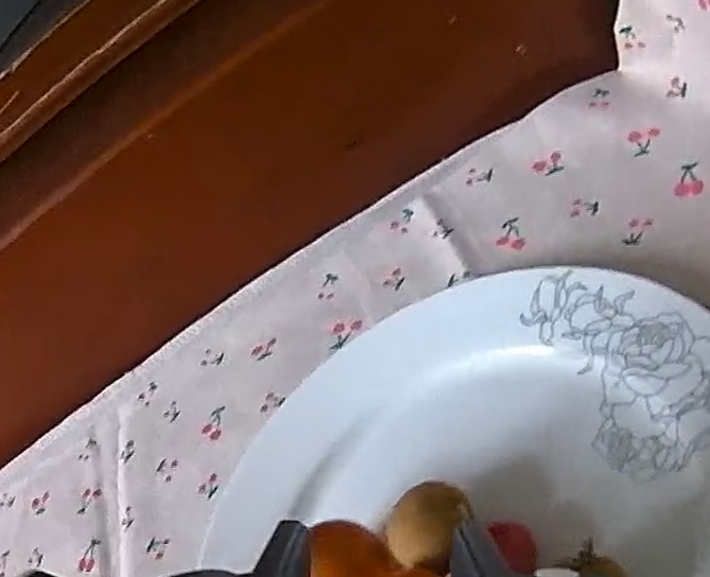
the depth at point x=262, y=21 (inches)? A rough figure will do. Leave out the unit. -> 13
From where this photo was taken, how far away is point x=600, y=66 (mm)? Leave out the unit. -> 362
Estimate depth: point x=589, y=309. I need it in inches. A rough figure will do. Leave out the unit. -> 10
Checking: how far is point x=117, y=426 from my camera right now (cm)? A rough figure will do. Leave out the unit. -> 39
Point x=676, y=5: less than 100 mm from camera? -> No
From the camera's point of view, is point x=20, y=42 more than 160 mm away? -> Yes
